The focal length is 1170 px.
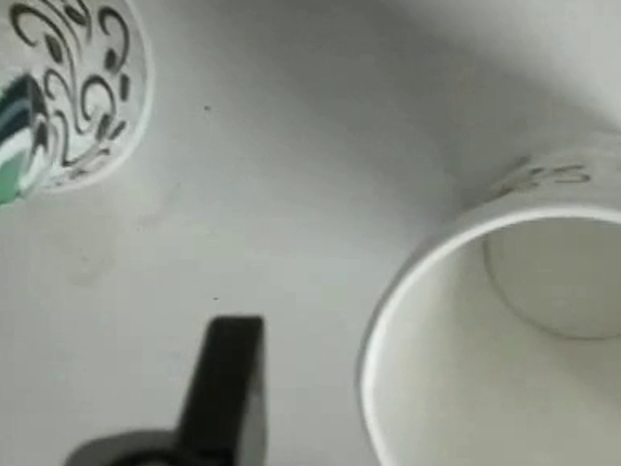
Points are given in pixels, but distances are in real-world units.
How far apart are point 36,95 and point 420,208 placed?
0.12 meters

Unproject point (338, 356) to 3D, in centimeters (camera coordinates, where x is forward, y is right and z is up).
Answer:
(39.1, 1.0, -4.1)

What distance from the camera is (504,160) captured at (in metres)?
0.36

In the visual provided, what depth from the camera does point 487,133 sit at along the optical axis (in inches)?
13.94

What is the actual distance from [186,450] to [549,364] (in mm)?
241

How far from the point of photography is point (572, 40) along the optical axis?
0.34m

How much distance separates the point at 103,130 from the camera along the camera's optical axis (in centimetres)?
36.0

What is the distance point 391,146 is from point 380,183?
0.49 inches

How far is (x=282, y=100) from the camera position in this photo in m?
0.37

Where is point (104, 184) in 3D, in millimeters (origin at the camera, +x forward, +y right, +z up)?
(392, -68, 16)

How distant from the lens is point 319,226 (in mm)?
378

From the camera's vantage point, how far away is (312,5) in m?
0.36

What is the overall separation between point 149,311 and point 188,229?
34 mm

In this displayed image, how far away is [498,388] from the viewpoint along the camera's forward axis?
0.32 meters

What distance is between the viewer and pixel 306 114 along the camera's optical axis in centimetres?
36.7

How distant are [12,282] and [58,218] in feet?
0.10

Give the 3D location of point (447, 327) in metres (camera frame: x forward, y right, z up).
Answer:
(0.312, 0.037, -0.025)

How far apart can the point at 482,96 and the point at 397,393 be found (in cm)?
11.7
